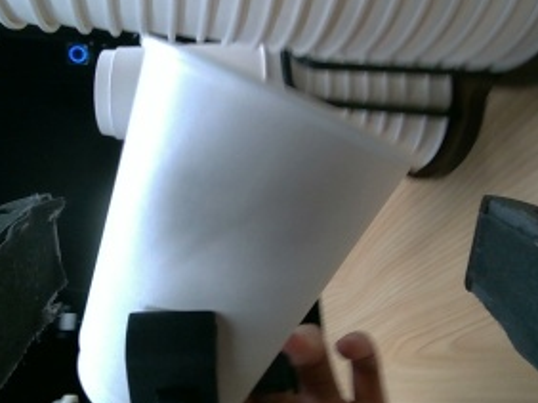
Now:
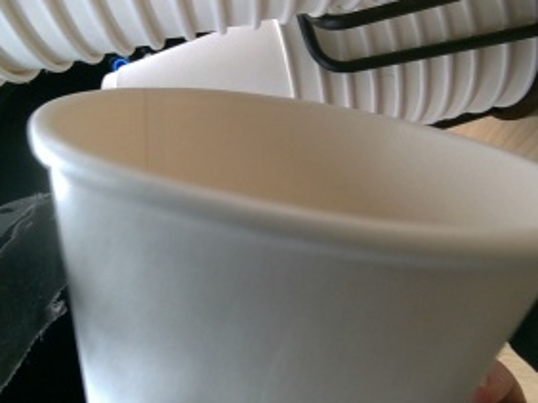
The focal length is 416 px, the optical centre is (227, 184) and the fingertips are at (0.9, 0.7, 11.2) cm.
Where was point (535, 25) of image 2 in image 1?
[445, 111]
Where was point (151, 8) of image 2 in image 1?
[184, 4]
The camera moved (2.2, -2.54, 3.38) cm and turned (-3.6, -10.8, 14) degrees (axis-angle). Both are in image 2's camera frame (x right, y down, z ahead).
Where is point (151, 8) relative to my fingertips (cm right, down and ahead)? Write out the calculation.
Same point in image 1: (184, 4)
Lens distortion: small
With the camera's turn undone = (184, 4) rotated by (3.6, 10.8, -14) degrees = (215, -19)
Shift in x = 215 - 151 = 64 px
Pixels from centre = 215 - 227 = -12 px
Depth = (focal length × move right - pixels from centre × move ahead) / shift = (416 × 2.2 - (-12) × 3.38) / 64 = (915.2 - (-40.56)) / 64 = 955.76 / 64 = 14.9 cm
Right of the camera = (x - centre x) × depth / focal length = (151 - 227) × 14.9 / 416 = -2.7 cm
Down from the camera = (y - centre y) × depth / focal length = (8 - 184) × 14.9 / 416 = -6.3 cm
Offset = (right, down, depth) - fingertips = (-2.7, -6.3, 14.9) - (0.9, 0.7, 11.2) = (-3.6, -7.0, 3.7) cm
Between the fingers? no
